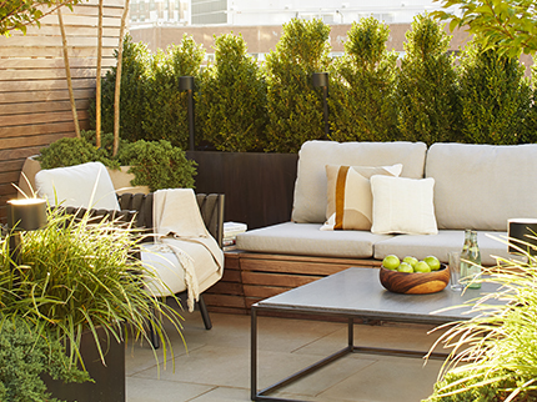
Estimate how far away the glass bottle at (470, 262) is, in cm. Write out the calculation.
Opposite edges: (471, 229), (470, 288)
Real size ≈ 25.1 cm
Apparent size = √((471 - 470)² + (288 - 229)²) = 59 px
Focal length ≈ 850 px
Distance from the camera = focal length · real size / apparent size = 850 · 25.1 / 59 = 361.6 cm
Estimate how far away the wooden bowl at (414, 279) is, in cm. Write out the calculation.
Opposite edges: (379, 279), (450, 277)
Real size ≈ 29.5 cm
Apparent size = √((450 - 379)² + (279 - 277)²) = 71 px
Distance from the camera = focal length · real size / apparent size = 850 · 29.5 / 71 = 353.2 cm
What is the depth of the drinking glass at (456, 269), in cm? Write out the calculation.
Opposite edges: (453, 252), (456, 289)
Real size ≈ 17.1 cm
Apparent size = √((456 - 453)² + (289 - 252)²) = 37 px
Distance from the camera = focal length · real size / apparent size = 850 · 17.1 / 37 = 392.8 cm
